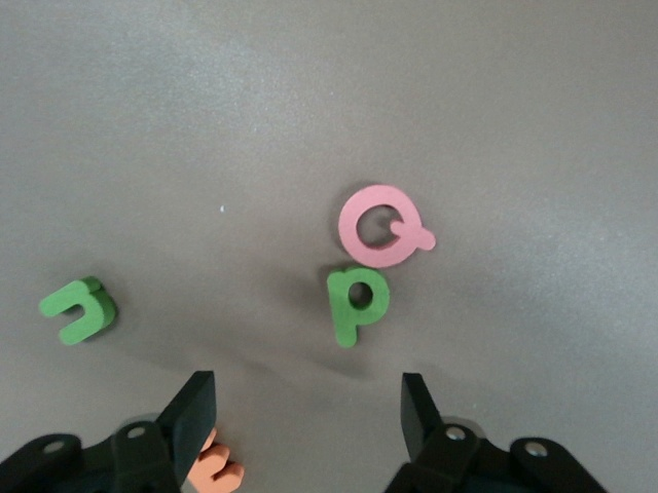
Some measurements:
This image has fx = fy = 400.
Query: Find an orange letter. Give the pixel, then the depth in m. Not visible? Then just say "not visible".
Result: (215, 468), 0.179 metres
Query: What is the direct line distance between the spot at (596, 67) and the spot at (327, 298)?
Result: about 0.142 metres
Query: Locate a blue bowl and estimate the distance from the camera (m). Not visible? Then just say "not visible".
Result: not visible
